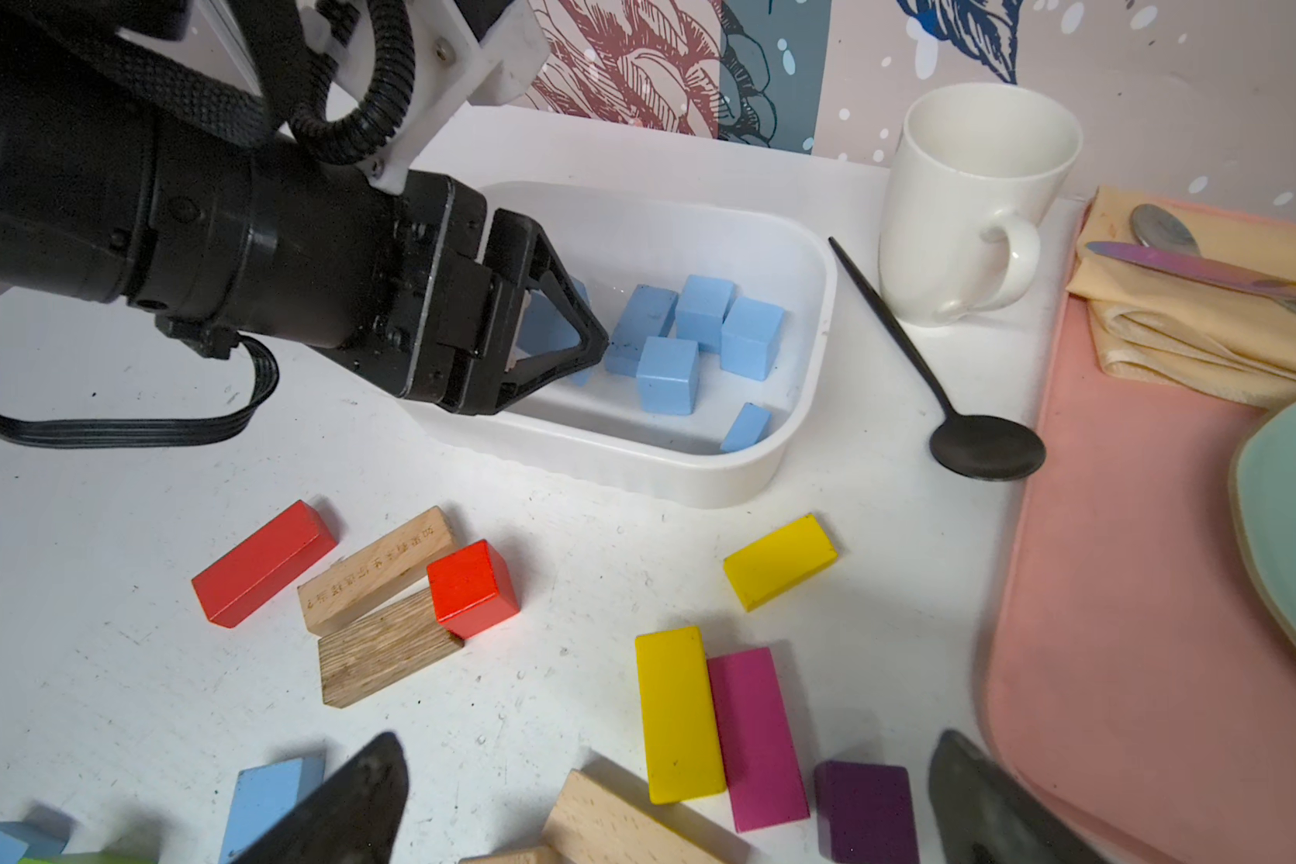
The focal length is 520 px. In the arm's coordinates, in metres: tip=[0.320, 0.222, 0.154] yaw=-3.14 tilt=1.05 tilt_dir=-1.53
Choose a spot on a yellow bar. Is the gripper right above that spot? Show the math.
Yellow bar: at (677, 708)
Spot straight below the gripper: (689, 796)
Gap right in the image ≈ -0.004 m
Gap up in the image ≈ 0.028 m
Image right, in the arm's axes = (cos(yaw), sin(yaw)) = (cos(-3.14), sin(-3.14)) = (-1.000, -0.002)
Image up, in the arm's axes = (-sin(yaw), cos(yaw)) = (0.002, -1.000)
Move = gap right * image right + gap up * image up = -0.004 * (-1.000, -0.002) + 0.028 * (0.002, -1.000) = (0.004, -0.028) m
Target = tip + move = (0.320, 0.222) + (0.004, -0.028) = (0.324, 0.194) m
Length of the move = sqrt(0.004^2 + (-0.028)^2) = 0.028 m
Lined up (within 0.02 m)? 0.028 >= 0.02, so no
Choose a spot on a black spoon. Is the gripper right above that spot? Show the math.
Black spoon: at (976, 451)
Spot straight below the gripper: (689, 796)
Gap right in the image ≈ 0.146 m
Gap up in the image ≈ 0.142 m
Image right, in the arm's axes = (cos(yaw), sin(yaw)) = (cos(-3.14), sin(-3.14)) = (-1.000, -0.002)
Image up, in the arm's axes = (-sin(yaw), cos(yaw)) = (0.002, -1.000)
Move = gap right * image right + gap up * image up = 0.146 * (-1.000, -0.002) + 0.142 * (0.002, -1.000) = (-0.146, -0.142) m
Target = tip + move = (0.320, 0.222) + (-0.146, -0.142) = (0.174, 0.080) m
Length of the move = sqrt((-0.146)^2 + (-0.142)^2) = 0.204 m
Lined up (within 0.02 m)? 0.204 >= 0.02, so no
